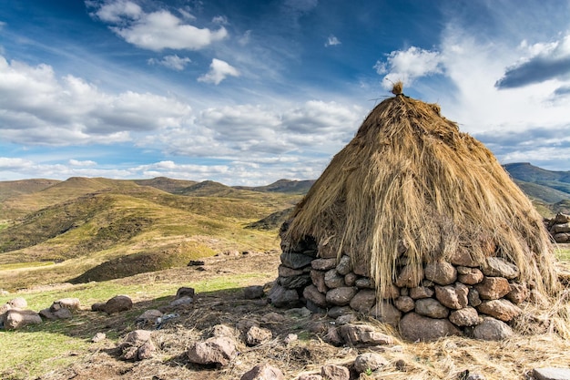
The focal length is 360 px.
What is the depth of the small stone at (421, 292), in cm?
594.1
